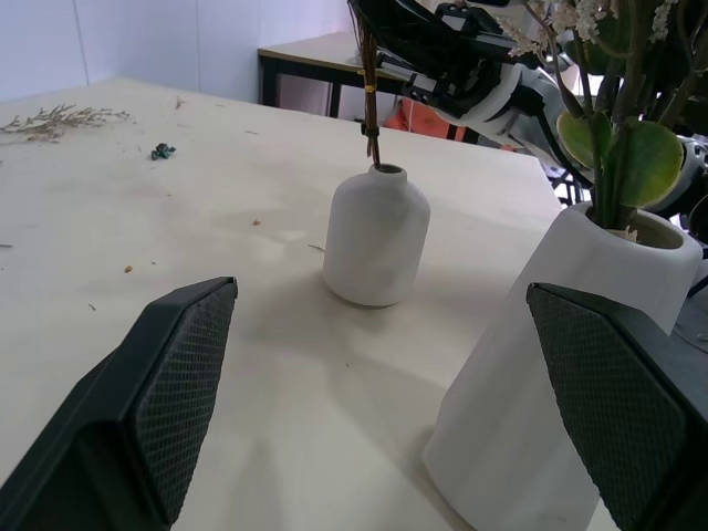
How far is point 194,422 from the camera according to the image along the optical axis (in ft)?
0.252

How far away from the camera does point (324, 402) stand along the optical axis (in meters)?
0.242

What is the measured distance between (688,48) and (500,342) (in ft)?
0.350

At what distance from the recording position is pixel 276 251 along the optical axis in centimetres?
37.6

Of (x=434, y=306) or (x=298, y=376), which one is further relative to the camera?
(x=434, y=306)

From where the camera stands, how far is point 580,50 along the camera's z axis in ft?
0.413

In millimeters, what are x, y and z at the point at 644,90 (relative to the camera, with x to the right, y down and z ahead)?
(84, -50, 123)

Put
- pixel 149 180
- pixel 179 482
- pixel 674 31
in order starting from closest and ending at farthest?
pixel 179 482 < pixel 674 31 < pixel 149 180

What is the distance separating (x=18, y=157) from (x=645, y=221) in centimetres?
58.9

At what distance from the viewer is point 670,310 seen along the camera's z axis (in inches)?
5.23

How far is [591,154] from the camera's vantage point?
14.1cm

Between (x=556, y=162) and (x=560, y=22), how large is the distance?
23.3cm

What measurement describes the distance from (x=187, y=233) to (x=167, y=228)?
0.020 meters

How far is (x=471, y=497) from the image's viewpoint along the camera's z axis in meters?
0.184

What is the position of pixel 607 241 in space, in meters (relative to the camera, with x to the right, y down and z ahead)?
(0.078, -0.008, 0.130)

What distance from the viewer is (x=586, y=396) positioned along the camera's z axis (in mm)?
78

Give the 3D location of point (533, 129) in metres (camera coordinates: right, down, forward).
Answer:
(0.136, -0.101, 0.319)

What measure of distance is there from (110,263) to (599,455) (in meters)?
0.344

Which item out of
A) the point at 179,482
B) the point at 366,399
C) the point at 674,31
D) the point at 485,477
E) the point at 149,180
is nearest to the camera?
the point at 179,482

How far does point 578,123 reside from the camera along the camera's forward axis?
0.460 ft

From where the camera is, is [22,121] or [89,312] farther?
[22,121]

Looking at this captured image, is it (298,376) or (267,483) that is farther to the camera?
(298,376)

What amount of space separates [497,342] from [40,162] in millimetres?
529
